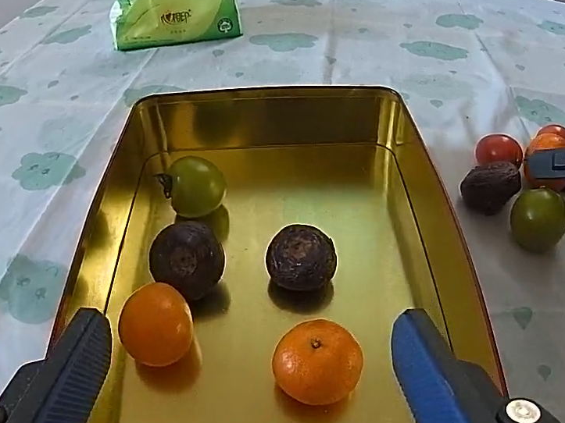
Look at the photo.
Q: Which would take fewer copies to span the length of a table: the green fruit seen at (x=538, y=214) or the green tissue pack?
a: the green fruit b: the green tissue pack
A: b
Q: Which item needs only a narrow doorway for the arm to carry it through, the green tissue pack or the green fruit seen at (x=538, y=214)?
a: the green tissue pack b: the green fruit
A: b
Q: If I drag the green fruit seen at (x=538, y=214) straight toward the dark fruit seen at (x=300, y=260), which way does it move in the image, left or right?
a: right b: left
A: b
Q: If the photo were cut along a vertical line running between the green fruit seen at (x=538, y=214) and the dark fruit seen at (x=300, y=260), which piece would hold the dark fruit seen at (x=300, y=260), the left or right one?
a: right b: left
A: b
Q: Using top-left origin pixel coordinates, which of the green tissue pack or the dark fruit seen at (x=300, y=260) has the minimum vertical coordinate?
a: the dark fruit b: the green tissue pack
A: b
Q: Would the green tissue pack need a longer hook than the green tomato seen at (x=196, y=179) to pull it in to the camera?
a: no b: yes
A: b
